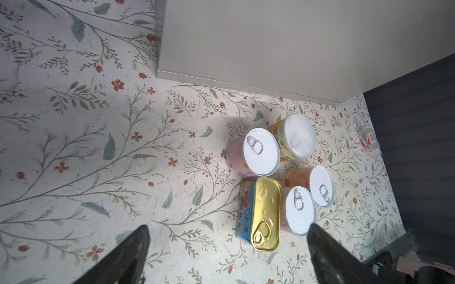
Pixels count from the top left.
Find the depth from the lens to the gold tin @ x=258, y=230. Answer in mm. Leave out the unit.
238
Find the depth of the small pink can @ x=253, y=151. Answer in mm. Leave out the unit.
255
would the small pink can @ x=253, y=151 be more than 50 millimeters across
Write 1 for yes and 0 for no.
1
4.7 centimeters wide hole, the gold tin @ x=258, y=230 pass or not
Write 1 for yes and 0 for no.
0
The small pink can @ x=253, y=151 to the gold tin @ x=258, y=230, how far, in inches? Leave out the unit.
4.3
